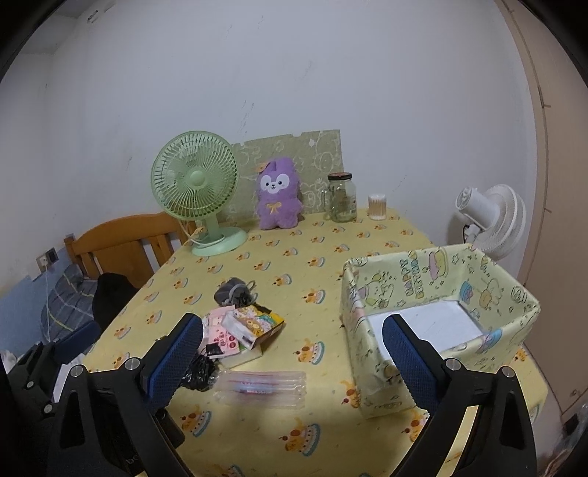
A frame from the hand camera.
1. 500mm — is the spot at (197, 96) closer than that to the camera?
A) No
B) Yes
A) No
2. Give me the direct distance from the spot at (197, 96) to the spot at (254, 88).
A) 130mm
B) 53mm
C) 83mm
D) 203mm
D) 203mm
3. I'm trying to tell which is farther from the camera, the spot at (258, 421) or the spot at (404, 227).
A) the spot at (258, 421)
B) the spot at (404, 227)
B) the spot at (404, 227)
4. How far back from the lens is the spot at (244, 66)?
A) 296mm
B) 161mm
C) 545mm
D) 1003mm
C) 545mm
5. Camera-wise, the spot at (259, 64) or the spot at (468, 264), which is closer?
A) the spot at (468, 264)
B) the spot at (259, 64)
A) the spot at (468, 264)
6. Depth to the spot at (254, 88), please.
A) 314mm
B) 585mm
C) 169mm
B) 585mm
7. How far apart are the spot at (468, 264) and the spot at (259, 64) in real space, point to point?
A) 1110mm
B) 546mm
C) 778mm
C) 778mm
